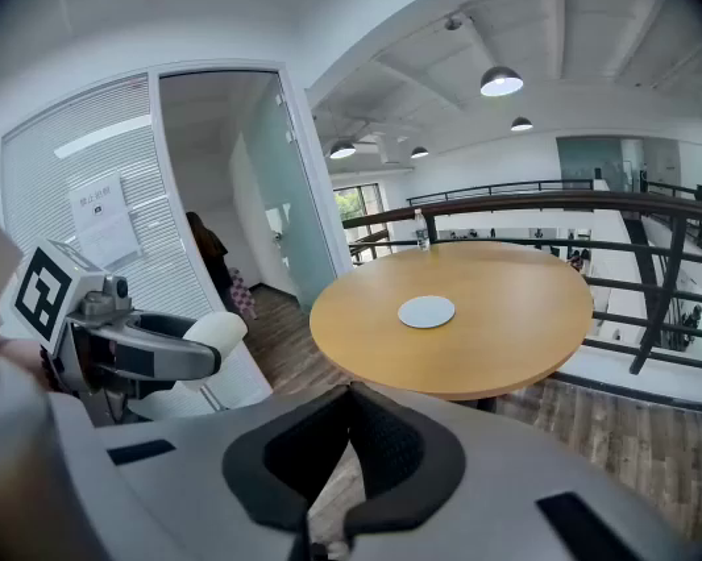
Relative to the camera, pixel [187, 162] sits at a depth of 2.77 metres.
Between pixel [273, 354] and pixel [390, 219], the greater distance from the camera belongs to pixel [273, 354].
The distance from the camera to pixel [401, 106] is 3.87 metres.
